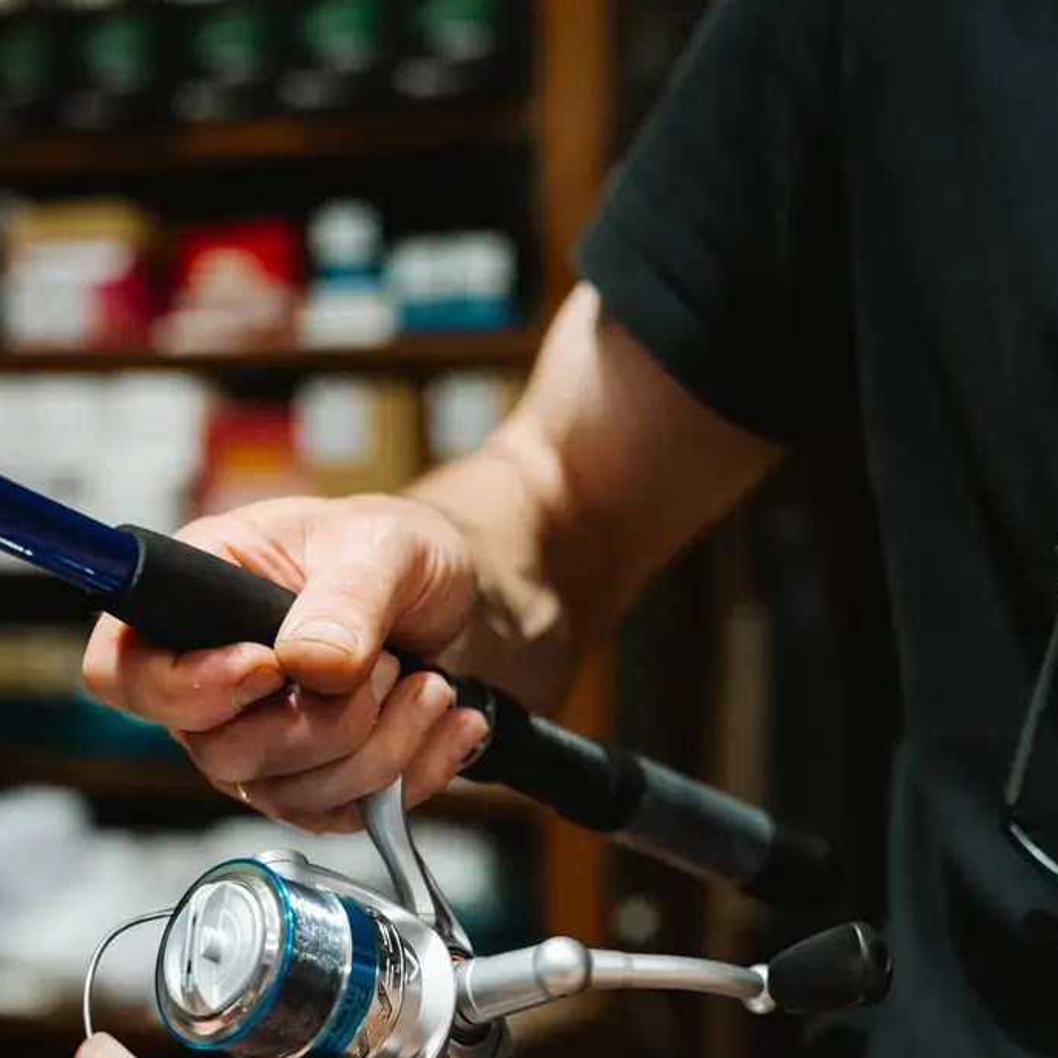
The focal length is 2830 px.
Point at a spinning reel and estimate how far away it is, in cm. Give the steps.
Position in the image: (412, 981)
Endpoints: (90, 977), (884, 987)
Span in pixels = sqrt((884 - 90)**2 + (987 - 977)**2) = 794 px
Physical span ~ 22.7 cm
Distance from the camera = focal length * physical span / span in pixels = 2830 * 22.7 / 794 = 80.9 cm
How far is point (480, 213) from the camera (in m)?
1.64
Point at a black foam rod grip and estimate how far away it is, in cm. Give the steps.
Position in the image: (515, 737)
Endpoints: (138, 571), (832, 893)
Span in pixels = sqrt((832 - 138)**2 + (893 - 571)**2) = 765 px
Physical span ~ 24.6 cm
Distance from the camera = focal length * physical span / span in pixels = 2830 * 24.6 / 765 = 91.0 cm
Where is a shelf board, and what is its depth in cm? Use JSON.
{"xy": [230, 361], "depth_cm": 165.2}
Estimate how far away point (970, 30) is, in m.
0.89
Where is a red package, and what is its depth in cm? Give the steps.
Position in the image: (233, 287)
Endpoints: (159, 347), (298, 232)
Span in pixels = sqrt((298 - 159)**2 + (347 - 232)**2) = 180 px
Physical span ~ 10.6 cm
Distance from the camera = focal length * physical span / span in pixels = 2830 * 10.6 / 180 = 166.7 cm
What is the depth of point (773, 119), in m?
0.94
